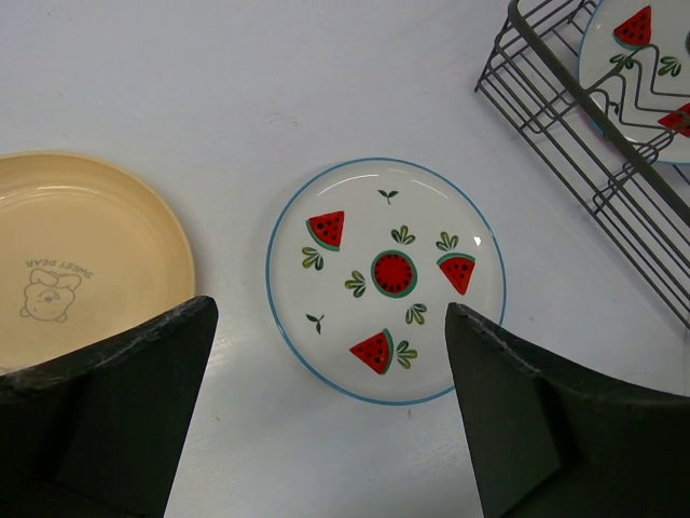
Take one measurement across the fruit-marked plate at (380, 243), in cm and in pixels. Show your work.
Real span ~ 20.7 cm
Edge pixels: (312, 373), (451, 184)
Apparent span = sqrt((451 - 312)**2 + (373 - 184)**2) = 235 px
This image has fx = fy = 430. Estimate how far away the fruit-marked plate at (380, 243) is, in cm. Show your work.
Depth = focal length * real span / apparent span = 430 * 20.7 / 235 = 37.9 cm
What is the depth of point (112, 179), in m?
0.313
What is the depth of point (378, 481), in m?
0.321
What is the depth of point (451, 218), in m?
0.382
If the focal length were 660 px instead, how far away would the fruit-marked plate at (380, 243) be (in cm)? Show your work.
Depth = focal length * real span / apparent span = 660 * 20.7 / 235 = 58.1 cm
